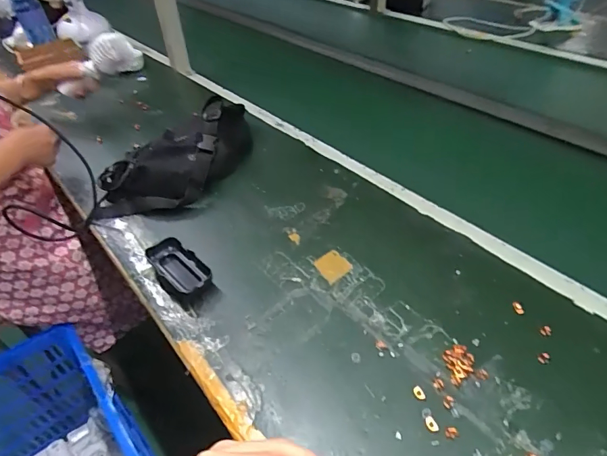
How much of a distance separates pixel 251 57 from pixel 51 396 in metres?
1.091

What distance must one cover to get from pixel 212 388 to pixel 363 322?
194 millimetres

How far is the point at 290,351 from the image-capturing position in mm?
514

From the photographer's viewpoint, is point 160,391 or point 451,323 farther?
point 160,391

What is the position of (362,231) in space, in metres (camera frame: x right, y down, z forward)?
(0.090, 0.005, 0.648)

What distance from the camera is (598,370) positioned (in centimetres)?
46.2

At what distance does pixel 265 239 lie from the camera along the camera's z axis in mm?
641

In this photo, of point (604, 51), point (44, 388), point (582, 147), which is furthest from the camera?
point (604, 51)

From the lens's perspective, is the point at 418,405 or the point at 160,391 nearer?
the point at 418,405

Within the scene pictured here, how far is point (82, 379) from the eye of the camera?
102.0 cm

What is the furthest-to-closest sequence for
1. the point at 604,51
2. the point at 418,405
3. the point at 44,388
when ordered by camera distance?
the point at 604,51, the point at 44,388, the point at 418,405

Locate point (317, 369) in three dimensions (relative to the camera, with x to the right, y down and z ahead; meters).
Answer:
(0.016, 0.163, 0.494)

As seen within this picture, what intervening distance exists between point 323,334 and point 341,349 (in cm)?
3.0

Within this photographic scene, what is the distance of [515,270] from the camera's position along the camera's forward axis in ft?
1.870

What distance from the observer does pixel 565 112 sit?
1.081m

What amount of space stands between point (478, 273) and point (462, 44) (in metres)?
0.886

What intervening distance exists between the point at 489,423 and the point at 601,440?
101mm

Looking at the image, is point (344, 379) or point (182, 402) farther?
point (182, 402)

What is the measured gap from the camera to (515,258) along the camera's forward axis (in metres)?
0.585

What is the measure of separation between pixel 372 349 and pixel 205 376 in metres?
0.198

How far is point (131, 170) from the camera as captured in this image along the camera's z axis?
2.335 ft

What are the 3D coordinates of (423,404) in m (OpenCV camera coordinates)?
(0.127, 0.186, 0.450)

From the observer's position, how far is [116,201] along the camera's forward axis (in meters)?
0.714
